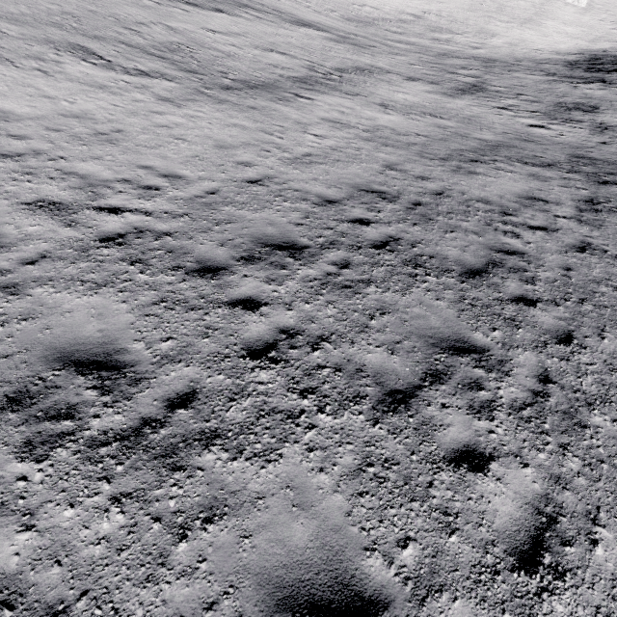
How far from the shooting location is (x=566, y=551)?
3545 millimetres

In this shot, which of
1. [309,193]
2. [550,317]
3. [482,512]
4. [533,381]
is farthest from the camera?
[309,193]

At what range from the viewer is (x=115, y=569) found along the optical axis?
116 inches

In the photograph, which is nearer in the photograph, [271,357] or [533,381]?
[271,357]

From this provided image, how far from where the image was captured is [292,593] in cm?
300

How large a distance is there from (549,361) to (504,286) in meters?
1.97

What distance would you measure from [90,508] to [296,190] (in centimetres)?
796

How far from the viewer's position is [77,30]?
13.5 meters

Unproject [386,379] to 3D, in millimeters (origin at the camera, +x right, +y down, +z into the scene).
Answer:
(1212, 1106, 4816)

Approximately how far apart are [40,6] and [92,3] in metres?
3.04

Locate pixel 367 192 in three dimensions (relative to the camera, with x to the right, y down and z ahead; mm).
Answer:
(1773, -3474, 9227)

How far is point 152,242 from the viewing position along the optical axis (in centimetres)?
635

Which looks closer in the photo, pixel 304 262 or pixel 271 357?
pixel 271 357

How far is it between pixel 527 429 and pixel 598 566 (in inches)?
61.0

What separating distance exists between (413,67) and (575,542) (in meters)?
29.9

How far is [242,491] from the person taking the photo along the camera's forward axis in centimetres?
353

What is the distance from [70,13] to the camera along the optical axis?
14.5 metres

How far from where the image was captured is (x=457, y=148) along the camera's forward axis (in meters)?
13.0

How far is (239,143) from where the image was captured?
10195 millimetres

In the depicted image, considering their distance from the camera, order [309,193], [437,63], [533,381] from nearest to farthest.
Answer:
[533,381] < [309,193] < [437,63]

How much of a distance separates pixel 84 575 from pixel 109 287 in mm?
4013

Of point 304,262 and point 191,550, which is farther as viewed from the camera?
point 304,262

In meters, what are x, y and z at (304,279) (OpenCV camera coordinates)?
(-0.09, -0.59, 6.19)
